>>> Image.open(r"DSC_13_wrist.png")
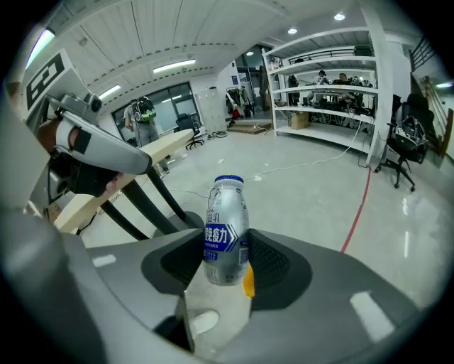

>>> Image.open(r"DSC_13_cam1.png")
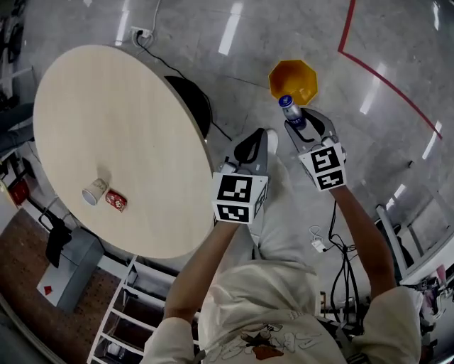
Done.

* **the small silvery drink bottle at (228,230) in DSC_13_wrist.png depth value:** 0.08m
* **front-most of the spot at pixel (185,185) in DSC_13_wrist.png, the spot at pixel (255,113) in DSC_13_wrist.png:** the spot at pixel (185,185) in DSC_13_wrist.png
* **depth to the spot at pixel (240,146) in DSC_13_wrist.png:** 2.33m
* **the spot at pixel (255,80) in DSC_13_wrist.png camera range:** 5.04m
